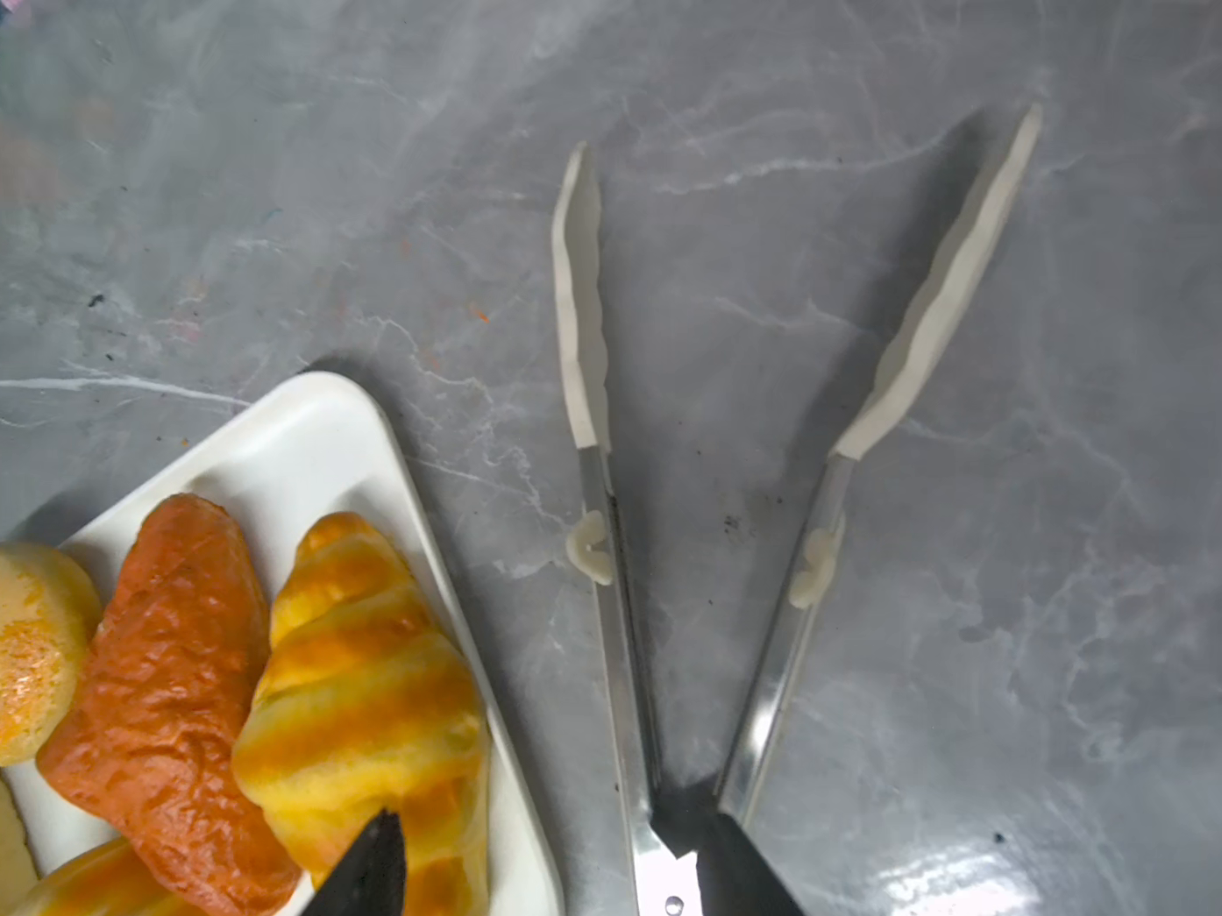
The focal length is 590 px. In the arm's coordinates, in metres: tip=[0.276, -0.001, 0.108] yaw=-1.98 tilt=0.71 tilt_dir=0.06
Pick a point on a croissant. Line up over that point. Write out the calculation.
Croissant: pixel (363, 735)
Where the gripper would land: (654, 726)
Offset right in the image ≈ -0.074 m
Offset up in the image ≈ 0.002 m
Image right, in the arm's axes = (cos(yaw), sin(yaw)) = (cos(-1.98), sin(-1.98)) = (-0.398, -0.917)
Image up, in the arm's axes = (-sin(yaw), cos(yaw)) = (0.917, -0.398)
Move = offset right · image right + offset up · image up = -0.074 · (-0.398, -0.917) + 0.002 · (0.917, -0.398) = (0.031, 0.067) m
Goal = tip + move = (0.276, -0.001) + (0.031, 0.067) = (0.307, 0.066) m
Length of the move = √(0.031² + 0.067²) = 0.074 m
Lined up before the move (within 0.02 m)? 0.074 ≥ 0.02, so no
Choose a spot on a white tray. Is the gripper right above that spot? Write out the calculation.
White tray: pixel (305, 454)
Where the gripper would land: (654, 726)
Offset right in the image ≈ -0.135 m
Offset up in the image ≈ 0.093 m
Image right, in the arm's axes = (cos(yaw), sin(yaw)) = (cos(-1.98), sin(-1.98)) = (-0.398, -0.917)
Image up, in the arm's axes = (-sin(yaw), cos(yaw)) = (0.917, -0.398)
Move = offset right · image right + offset up · image up = -0.135 · (-0.398, -0.917) + 0.093 · (0.917, -0.398) = (0.139, 0.087) m
Goal = tip + move = (0.276, -0.001) + (0.139, 0.087) = (0.415, 0.086) m
Length of the move = √(0.139² + 0.087²) = 0.164 m
Lined up (within 0.02 m)? 0.164 ≥ 0.02, so no
